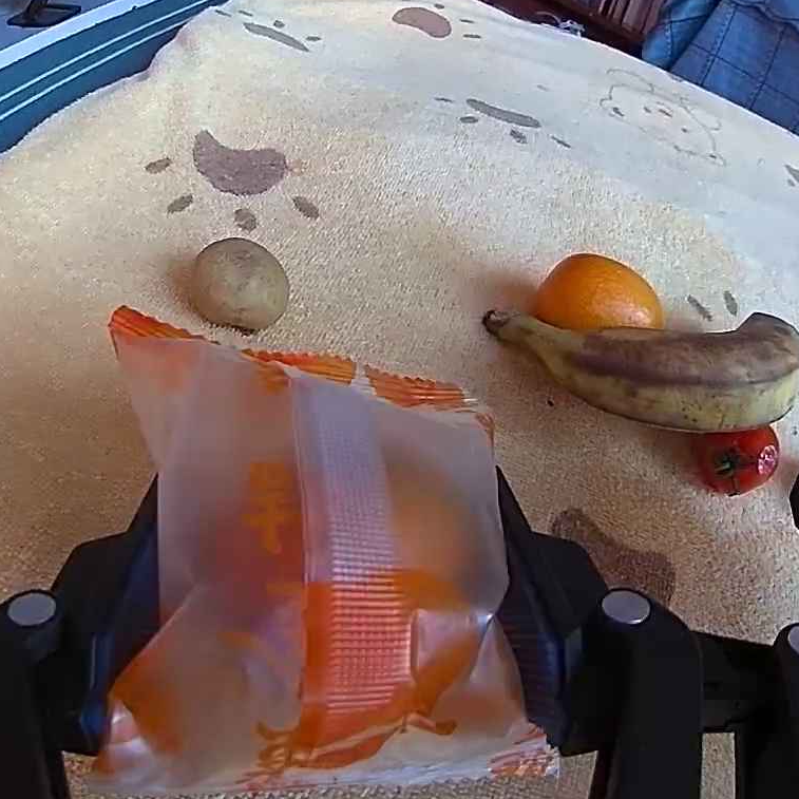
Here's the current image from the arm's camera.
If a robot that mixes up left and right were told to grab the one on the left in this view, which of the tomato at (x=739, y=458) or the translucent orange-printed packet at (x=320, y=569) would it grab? the tomato
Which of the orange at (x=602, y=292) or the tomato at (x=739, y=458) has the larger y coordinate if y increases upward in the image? the orange
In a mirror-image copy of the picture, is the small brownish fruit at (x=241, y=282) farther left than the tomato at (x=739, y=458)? no
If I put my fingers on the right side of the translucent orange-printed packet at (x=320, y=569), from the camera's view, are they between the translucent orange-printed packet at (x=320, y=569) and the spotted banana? yes
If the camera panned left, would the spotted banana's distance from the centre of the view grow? yes
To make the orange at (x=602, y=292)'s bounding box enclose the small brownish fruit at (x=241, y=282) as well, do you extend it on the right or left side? left
